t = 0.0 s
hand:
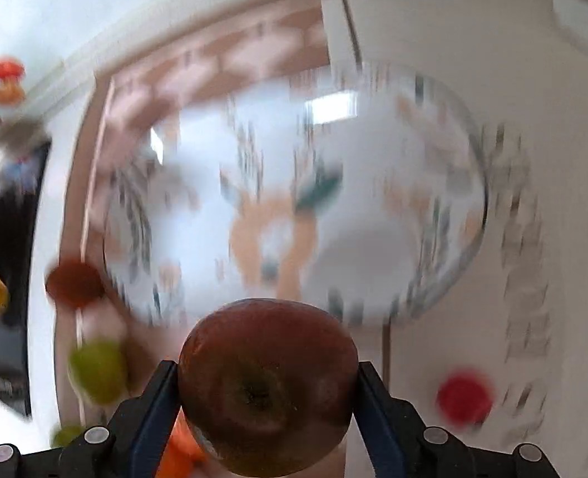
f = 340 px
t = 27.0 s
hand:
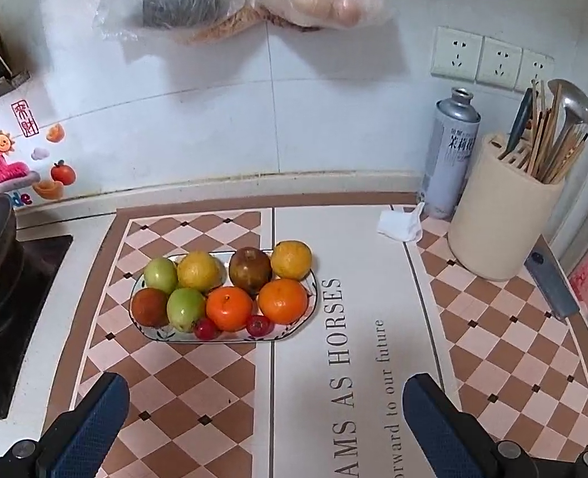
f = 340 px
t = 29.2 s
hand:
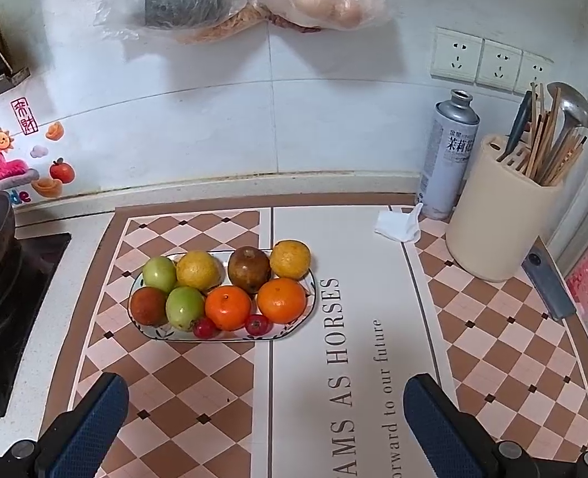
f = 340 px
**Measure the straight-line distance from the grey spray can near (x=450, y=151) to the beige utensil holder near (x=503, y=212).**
14.4 cm

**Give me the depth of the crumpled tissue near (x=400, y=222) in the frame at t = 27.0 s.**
60.6 cm

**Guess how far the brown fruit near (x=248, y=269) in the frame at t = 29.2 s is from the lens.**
47.3 cm

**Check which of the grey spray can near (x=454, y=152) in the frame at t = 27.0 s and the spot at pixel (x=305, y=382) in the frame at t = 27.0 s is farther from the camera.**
The grey spray can near (x=454, y=152) in the frame at t = 27.0 s

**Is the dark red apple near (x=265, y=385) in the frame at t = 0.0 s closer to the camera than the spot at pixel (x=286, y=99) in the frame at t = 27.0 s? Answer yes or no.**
Yes

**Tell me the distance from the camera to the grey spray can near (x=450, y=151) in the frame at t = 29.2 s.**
52.8 cm

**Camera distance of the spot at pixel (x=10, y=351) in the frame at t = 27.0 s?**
42.3 cm

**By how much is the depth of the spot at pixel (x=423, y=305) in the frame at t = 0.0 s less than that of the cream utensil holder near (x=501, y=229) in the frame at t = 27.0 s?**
29.0 cm

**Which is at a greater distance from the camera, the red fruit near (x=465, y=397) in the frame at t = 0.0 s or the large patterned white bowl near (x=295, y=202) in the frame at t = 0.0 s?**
The large patterned white bowl

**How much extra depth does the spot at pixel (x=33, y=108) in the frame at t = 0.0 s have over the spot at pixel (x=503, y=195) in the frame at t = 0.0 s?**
22.3 cm

